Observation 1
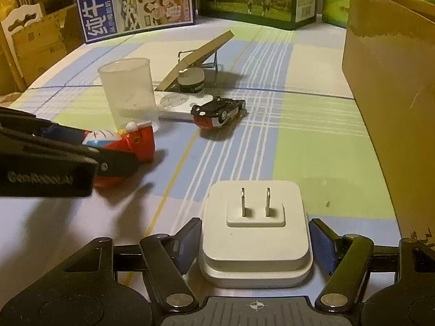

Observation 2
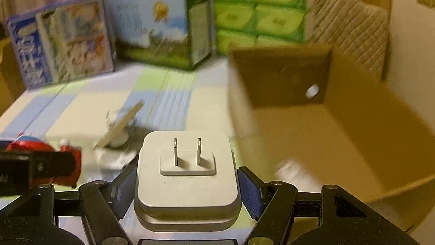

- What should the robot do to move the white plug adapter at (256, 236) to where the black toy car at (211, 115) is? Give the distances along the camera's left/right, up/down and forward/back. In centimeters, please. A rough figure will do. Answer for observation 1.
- Left: 4cm / up: 7cm / forward: 10cm
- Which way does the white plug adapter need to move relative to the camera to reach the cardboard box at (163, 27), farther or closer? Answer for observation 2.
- Farther
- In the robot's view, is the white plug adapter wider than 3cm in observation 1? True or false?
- True
